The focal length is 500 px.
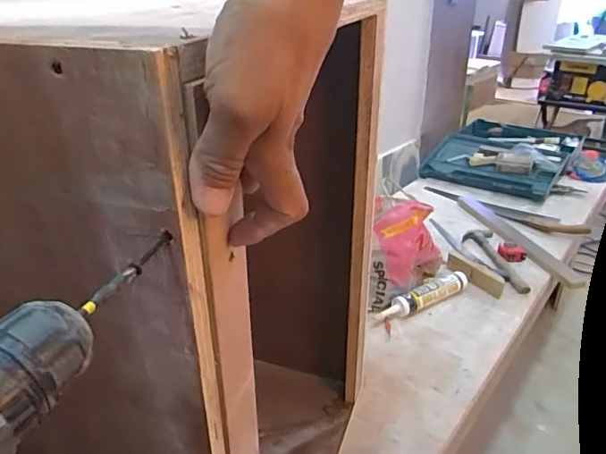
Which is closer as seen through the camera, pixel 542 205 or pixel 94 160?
pixel 94 160

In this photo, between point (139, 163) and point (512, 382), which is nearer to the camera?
point (139, 163)

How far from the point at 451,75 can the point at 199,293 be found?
227.2cm

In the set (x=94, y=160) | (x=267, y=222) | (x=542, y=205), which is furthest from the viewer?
(x=542, y=205)

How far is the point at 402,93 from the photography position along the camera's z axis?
1.831 metres

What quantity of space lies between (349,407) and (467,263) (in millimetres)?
542

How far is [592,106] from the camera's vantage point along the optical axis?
7.757 ft

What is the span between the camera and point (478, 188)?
67.27 inches

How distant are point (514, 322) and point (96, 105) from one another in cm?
107.8

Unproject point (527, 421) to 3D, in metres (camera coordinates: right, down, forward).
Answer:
(0.649, 0.561, 1.442)

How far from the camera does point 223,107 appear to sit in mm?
231

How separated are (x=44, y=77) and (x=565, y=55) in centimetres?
257.4

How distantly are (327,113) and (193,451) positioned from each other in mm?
551

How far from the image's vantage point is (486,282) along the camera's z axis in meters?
1.215

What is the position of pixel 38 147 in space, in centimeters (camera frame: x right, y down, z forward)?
(-14.4, -4.4, 27.2)

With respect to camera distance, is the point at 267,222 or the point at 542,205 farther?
the point at 542,205

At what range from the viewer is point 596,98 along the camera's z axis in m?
2.331

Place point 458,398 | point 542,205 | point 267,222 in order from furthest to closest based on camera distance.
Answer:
point 542,205 > point 458,398 > point 267,222

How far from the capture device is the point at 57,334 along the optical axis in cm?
19.5

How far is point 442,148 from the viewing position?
76.63 inches

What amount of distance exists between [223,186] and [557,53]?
105.15 inches

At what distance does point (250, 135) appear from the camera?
0.239 metres

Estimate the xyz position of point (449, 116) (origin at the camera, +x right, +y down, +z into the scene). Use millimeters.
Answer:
(695, -525, 2376)
